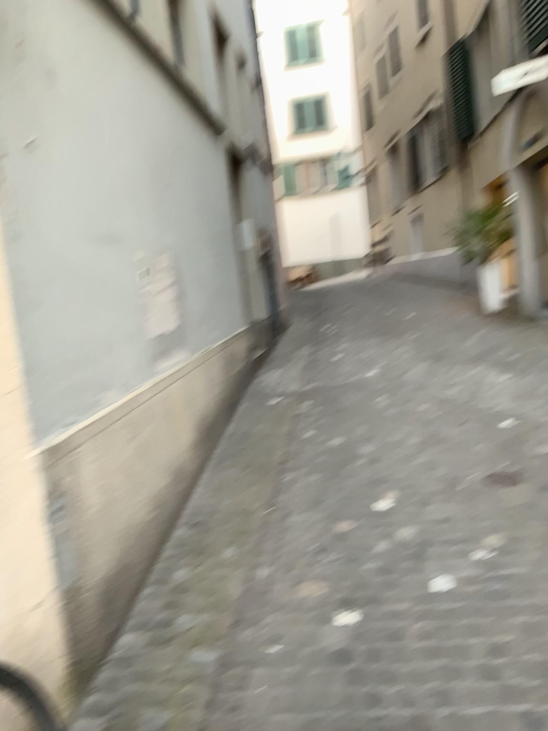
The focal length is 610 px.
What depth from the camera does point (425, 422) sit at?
4250mm

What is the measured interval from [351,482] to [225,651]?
1.45m

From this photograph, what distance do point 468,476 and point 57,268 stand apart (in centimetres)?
238

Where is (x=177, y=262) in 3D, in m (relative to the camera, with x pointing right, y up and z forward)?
(-0.58, 0.59, 3.61)

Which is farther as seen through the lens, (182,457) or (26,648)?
(182,457)

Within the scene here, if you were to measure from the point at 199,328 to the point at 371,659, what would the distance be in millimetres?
2500

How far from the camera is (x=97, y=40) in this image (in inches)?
104

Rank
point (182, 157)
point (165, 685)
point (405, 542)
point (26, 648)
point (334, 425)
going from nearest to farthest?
point (26, 648) → point (165, 685) → point (405, 542) → point (182, 157) → point (334, 425)

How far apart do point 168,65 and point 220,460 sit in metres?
2.52

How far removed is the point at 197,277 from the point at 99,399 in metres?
1.91

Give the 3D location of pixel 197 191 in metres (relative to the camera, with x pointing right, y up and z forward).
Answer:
(-0.55, 1.21, 4.30)

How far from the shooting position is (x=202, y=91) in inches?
192

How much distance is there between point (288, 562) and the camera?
266 cm

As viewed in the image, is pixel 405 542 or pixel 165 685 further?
pixel 405 542

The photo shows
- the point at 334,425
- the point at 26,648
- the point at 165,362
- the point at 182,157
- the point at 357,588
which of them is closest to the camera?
the point at 26,648

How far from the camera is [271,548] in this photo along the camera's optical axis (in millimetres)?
2799

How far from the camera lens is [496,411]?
169 inches

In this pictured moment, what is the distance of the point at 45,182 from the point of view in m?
2.02

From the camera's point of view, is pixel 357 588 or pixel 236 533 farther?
pixel 236 533

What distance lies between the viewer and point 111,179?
262cm

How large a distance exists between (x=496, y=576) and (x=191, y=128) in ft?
11.3

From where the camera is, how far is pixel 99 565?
85.0 inches

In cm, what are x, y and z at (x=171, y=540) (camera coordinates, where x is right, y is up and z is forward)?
(-49, -84, 290)
